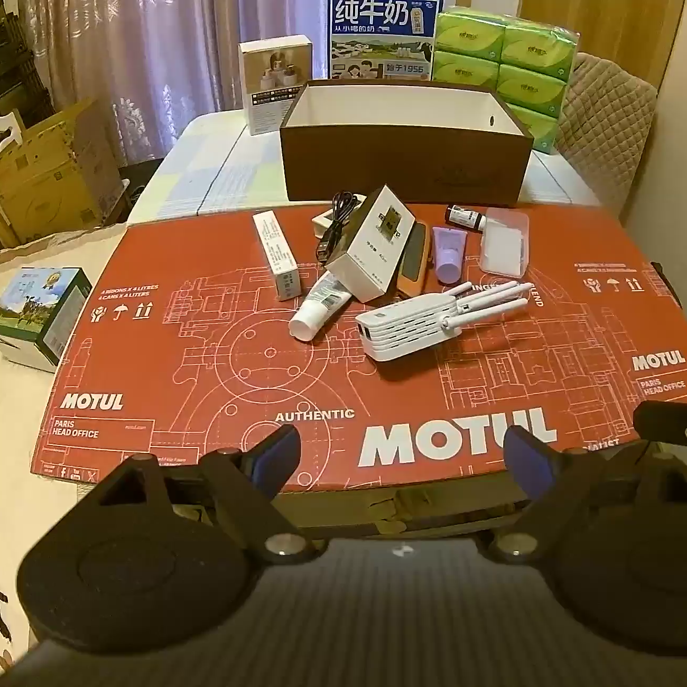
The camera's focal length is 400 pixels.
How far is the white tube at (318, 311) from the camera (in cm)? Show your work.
Physical size: about 3.3 cm
Opposite edges: (304, 298), (328, 320)
Size in the image = sqrt((328 - 304)^2 + (320 - 298)^2) = 33 px
Distance from the camera = focal length * physical size / size in the image = 400 * 3.3 / 33 = 40.0 cm
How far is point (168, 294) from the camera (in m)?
0.411
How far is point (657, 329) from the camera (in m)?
0.427
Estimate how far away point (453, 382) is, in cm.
36.6
